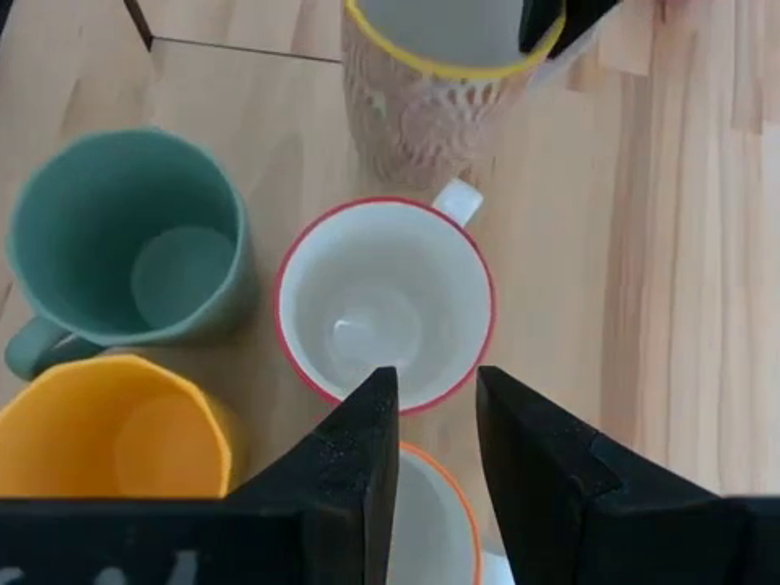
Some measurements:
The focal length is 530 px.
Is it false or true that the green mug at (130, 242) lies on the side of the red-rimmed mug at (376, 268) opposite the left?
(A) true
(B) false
(B) false
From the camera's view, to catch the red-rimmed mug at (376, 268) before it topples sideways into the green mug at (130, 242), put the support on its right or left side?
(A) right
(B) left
(B) left
